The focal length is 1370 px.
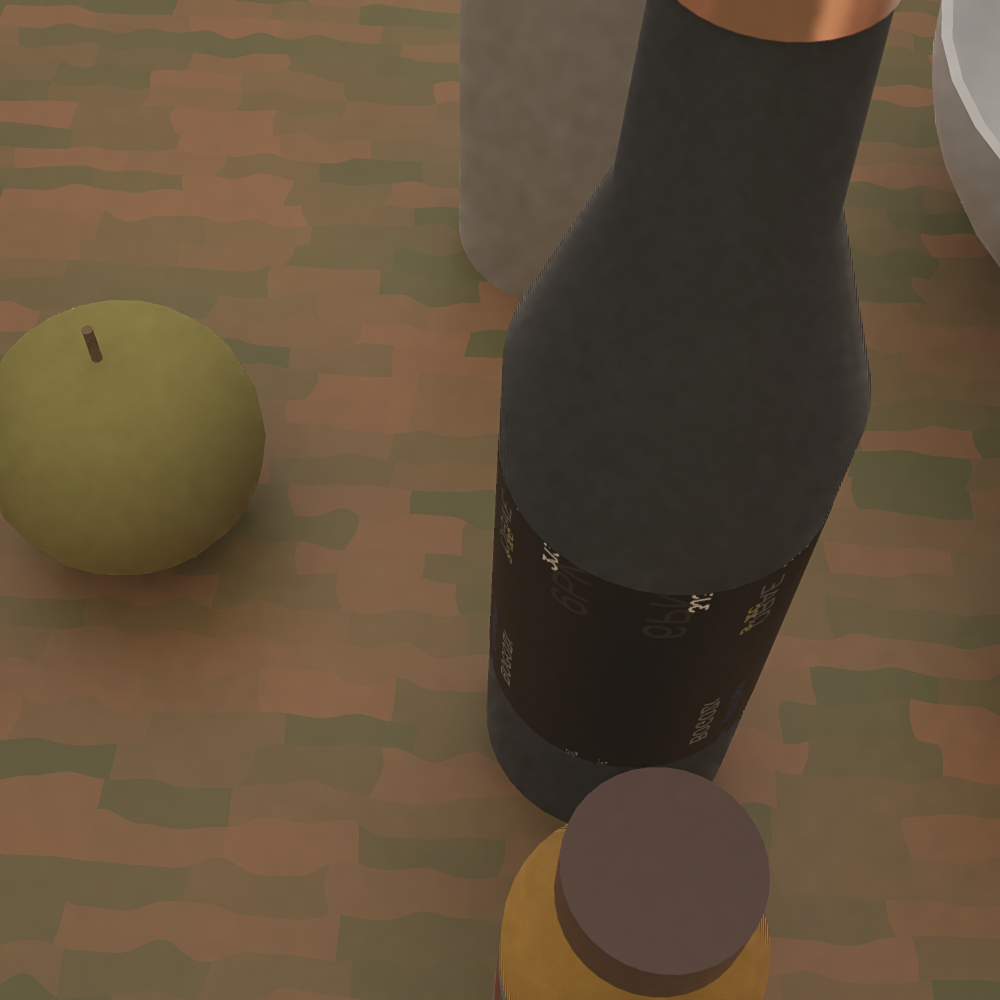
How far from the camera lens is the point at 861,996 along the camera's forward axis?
0.304 meters

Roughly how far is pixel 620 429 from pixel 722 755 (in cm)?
13.8

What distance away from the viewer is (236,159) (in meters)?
0.440

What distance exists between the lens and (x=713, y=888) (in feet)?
0.636

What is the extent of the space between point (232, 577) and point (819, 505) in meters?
0.185

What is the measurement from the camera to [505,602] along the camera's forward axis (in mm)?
267

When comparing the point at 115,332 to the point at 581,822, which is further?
the point at 115,332

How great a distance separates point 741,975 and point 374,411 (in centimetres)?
21.5

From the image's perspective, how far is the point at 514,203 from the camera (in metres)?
0.380

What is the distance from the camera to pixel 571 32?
32.7 centimetres

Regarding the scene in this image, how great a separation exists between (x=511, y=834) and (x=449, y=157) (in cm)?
22.5

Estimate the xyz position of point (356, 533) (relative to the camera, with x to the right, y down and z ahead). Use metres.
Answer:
(-0.038, 0.009, 0.365)

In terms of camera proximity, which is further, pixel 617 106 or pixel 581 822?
pixel 617 106

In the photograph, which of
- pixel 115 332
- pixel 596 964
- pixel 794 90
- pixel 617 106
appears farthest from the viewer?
pixel 617 106

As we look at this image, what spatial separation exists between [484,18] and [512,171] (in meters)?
0.044

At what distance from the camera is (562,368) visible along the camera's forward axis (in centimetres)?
20.4

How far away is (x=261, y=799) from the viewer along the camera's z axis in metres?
0.325

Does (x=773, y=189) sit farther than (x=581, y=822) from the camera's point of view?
No

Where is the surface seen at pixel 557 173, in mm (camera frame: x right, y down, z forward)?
(15, -87, 365)

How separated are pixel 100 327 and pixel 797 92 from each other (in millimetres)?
208

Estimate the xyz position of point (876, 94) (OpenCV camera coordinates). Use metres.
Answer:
(0.128, -0.137, 0.465)

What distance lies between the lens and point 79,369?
31.3 cm

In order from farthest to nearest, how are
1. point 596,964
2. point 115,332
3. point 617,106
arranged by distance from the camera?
point 617,106 → point 115,332 → point 596,964
